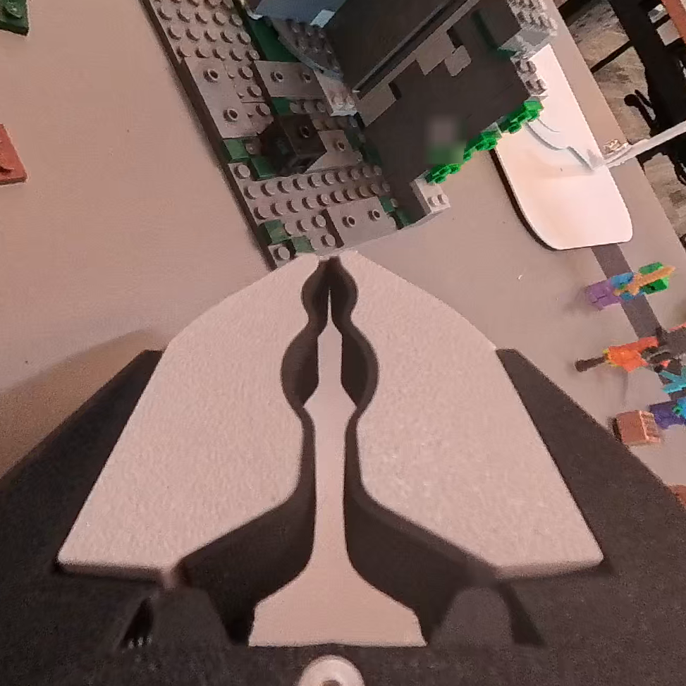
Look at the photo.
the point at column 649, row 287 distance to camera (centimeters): 32.1
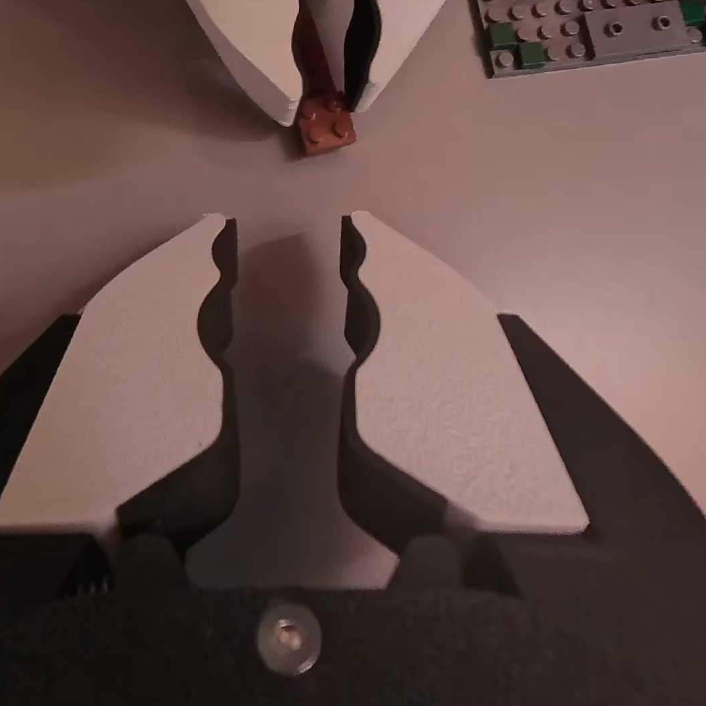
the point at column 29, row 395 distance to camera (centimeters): 7.6
